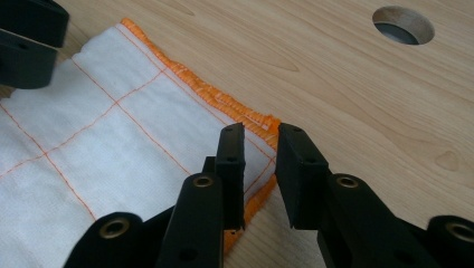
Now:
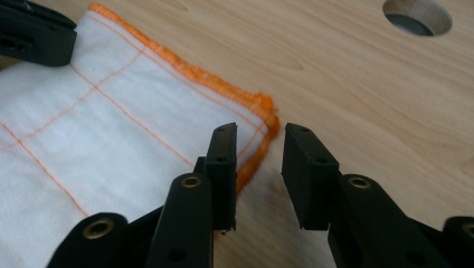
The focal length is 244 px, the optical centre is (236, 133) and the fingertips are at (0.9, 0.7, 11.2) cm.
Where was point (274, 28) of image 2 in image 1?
[273, 33]
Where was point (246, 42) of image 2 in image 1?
[247, 46]
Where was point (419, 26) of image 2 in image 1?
[406, 34]
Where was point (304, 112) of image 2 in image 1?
[298, 109]
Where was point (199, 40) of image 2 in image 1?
[205, 43]
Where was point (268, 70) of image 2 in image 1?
[267, 72]
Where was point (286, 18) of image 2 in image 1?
[284, 24]
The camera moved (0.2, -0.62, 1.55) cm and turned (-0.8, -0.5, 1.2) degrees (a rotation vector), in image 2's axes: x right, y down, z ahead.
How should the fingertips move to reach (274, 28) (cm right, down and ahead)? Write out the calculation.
Match in image 1: (273, 33)
Lens distortion: small
With the camera's turn undone = (273, 33) rotated by (0.8, 0.5, -1.2) degrees = (273, 28)
Disparity in x = 273 - 274 = -1 px, too small to triangulate
Estimated depth ~ 17.4 cm
Right of the camera = (x - centre x) * depth / focal length = (274 - 236) * 17.4 / 244 = 2.7 cm
Down from the camera = (y - centre y) * depth / focal length = (28 - 133) * 17.4 / 244 = -7.5 cm
Offset = (right, down, depth) - fingertips = (2.7, -7.5, 17.4) - (0.9, 0.7, 11.2) = (1.8, -8.2, 6.2) cm
Would closing now pinch that exact spot? no
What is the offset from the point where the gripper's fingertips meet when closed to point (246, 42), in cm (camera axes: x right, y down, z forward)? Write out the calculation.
Match in image 1: (247, 46)
Lens distortion: small
With the camera's turn undone = (247, 46) rotated by (0.8, 0.5, -1.2) degrees = (247, 42)
Disparity in x = 247 - 246 = 1 px, too small to triangulate
Estimated depth ~ 16.6 cm
Right of the camera = (x - centre x) * depth / focal length = (246 - 236) * 16.6 / 244 = 0.7 cm
Down from the camera = (y - centre y) * depth / focal length = (42 - 133) * 16.6 / 244 = -6.2 cm
Offset = (right, down, depth) - fingertips = (0.7, -6.2, 16.6) - (0.9, 0.7, 11.2) = (-0.2, -6.9, 5.4) cm
Would closing now pinch that exact spot? no
